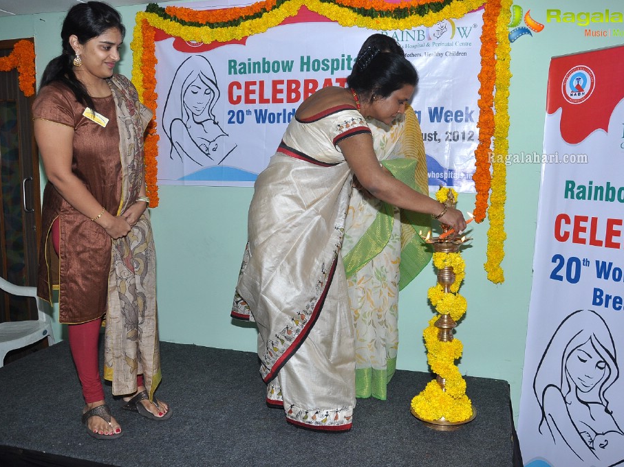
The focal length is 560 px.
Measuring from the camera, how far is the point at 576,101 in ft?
8.14

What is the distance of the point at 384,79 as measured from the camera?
7.04 ft

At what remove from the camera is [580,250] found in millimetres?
2457

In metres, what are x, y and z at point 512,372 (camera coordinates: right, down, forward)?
(1.08, 0.75, 2.99)

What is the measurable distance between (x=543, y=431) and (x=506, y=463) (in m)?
0.57

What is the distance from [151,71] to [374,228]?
1809mm

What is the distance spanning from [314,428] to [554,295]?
125 centimetres

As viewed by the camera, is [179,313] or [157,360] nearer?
[157,360]

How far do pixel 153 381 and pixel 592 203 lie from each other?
6.81ft

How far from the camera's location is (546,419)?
2.62 metres

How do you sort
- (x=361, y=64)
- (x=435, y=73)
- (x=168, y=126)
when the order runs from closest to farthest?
1. (x=361, y=64)
2. (x=435, y=73)
3. (x=168, y=126)

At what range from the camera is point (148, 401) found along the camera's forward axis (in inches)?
101

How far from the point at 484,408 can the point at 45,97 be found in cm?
232

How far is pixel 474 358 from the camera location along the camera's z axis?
3052 millimetres

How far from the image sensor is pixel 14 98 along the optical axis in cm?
389

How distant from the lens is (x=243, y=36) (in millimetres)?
3271

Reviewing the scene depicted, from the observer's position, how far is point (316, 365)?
2280 mm

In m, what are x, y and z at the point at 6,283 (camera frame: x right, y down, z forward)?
(-1.88, 0.31, 3.53)

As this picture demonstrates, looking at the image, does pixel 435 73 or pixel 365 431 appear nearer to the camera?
pixel 365 431

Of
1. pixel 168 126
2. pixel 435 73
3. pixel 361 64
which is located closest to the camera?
pixel 361 64

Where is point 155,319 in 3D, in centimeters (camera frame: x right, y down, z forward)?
(-70, 38, 253)

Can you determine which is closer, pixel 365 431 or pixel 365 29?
pixel 365 431

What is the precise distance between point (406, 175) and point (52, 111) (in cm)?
148
